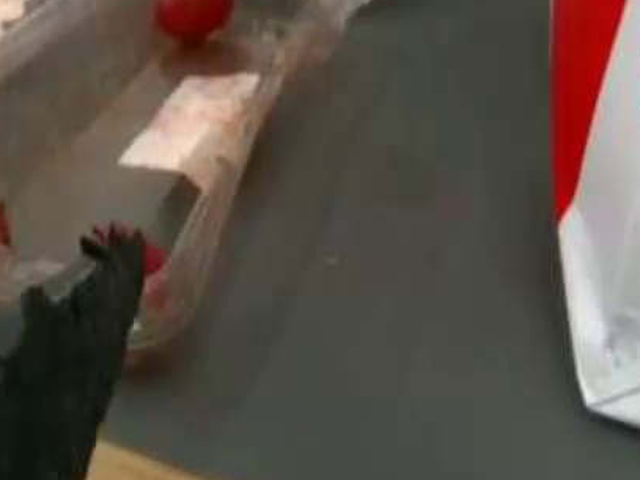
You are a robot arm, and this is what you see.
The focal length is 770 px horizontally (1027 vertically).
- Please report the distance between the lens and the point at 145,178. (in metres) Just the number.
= 0.275
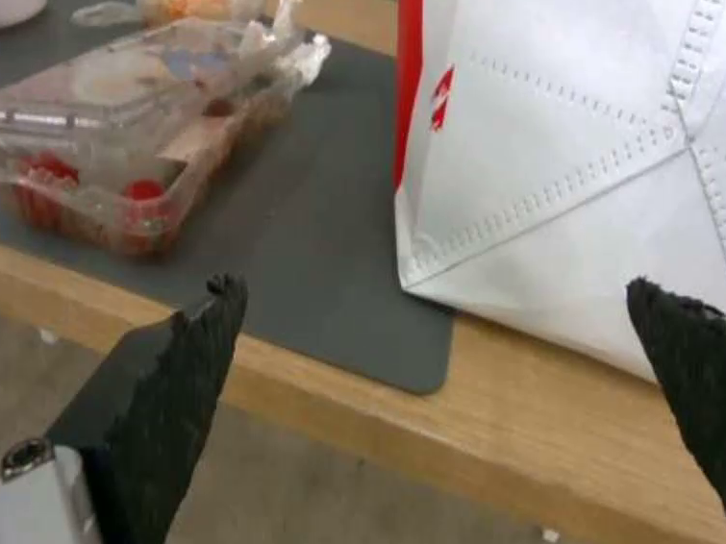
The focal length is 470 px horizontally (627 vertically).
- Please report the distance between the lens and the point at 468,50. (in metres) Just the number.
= 0.205
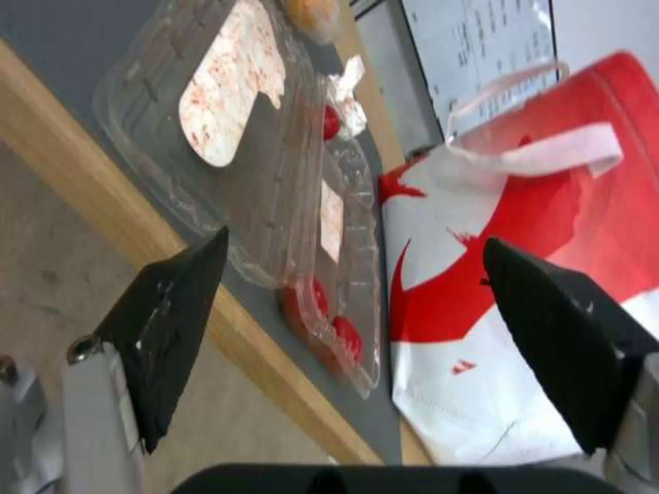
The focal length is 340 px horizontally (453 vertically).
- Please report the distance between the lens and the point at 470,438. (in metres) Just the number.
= 0.336
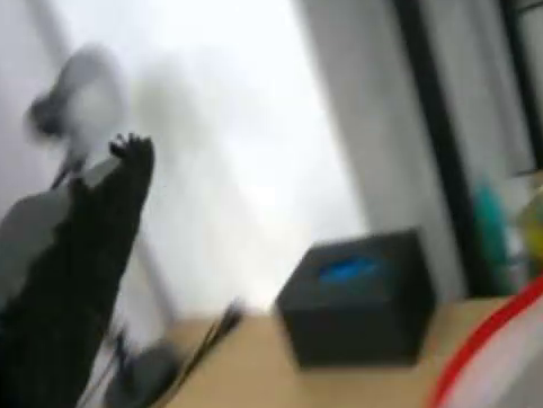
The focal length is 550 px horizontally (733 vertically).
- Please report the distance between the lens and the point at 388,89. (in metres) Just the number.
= 0.890
